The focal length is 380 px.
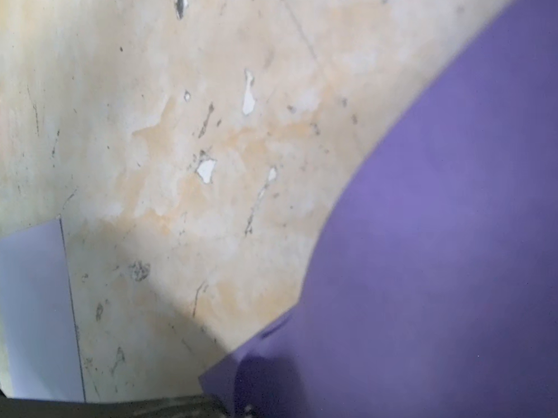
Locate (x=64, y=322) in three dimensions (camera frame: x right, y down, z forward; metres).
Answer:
(-0.115, 0.057, 0.185)

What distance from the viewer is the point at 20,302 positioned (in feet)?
0.764

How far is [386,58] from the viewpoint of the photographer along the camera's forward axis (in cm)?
7.6

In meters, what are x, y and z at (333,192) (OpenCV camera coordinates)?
(0.011, -0.003, 0.084)

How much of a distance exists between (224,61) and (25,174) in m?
0.176

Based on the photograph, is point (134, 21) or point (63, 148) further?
point (63, 148)

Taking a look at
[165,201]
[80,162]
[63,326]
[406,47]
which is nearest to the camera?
[406,47]

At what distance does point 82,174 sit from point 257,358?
11.6 cm

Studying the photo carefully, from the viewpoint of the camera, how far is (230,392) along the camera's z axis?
10.5 cm

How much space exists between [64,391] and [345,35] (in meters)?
0.218

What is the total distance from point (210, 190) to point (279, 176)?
2.5 cm

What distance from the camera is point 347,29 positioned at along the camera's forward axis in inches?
3.15

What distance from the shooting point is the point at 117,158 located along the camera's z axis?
0.455 ft

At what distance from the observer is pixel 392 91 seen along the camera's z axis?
0.248 feet

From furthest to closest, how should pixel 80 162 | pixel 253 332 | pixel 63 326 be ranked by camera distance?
pixel 63 326 > pixel 80 162 > pixel 253 332

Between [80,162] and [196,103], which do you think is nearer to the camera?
[196,103]

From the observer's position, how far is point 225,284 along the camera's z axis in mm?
107

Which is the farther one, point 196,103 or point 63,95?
point 63,95

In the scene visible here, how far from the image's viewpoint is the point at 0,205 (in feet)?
0.814

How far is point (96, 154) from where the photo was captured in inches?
5.87

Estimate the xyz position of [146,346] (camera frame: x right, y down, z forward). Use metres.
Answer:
(-0.051, 0.049, 0.136)

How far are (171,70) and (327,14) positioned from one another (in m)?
0.054

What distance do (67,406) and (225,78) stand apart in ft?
0.323
